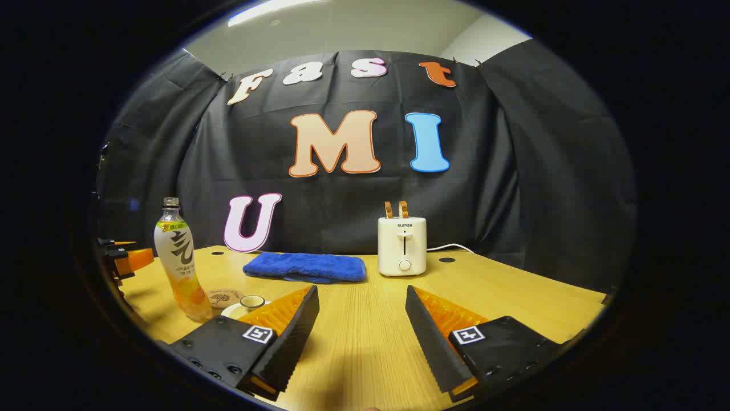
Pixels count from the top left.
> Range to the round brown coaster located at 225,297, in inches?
10 inches
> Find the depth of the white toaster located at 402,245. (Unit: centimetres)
47 centimetres
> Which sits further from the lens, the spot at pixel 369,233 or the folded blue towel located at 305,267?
the spot at pixel 369,233
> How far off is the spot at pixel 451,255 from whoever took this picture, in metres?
0.65 metres
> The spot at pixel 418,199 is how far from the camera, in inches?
29 inches
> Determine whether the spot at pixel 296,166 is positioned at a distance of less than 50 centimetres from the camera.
no
